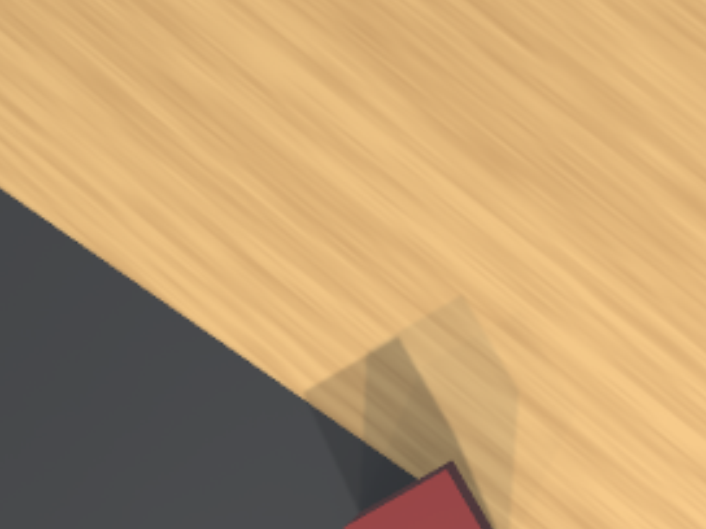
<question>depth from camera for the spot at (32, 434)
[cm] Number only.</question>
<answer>23.7</answer>
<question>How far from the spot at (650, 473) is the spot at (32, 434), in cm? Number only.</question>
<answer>13.2</answer>
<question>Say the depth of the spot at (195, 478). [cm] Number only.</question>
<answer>23.1</answer>
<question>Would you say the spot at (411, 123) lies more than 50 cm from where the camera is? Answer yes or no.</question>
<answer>No.</answer>
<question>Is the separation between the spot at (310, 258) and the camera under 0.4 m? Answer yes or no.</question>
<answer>Yes.</answer>
